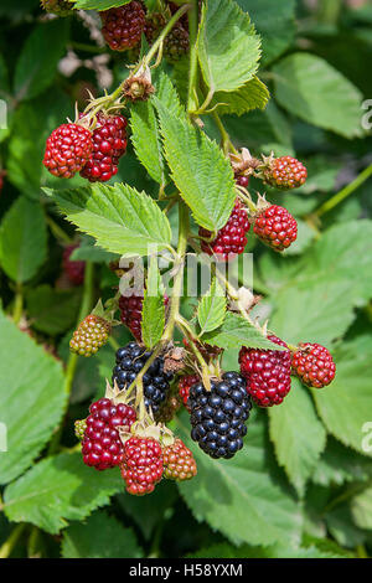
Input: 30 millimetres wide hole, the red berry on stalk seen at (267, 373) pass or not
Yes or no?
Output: yes
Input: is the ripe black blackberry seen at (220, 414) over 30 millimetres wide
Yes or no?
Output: no
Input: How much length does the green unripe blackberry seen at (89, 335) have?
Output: 14 millimetres
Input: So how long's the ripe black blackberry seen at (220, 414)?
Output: 26 millimetres
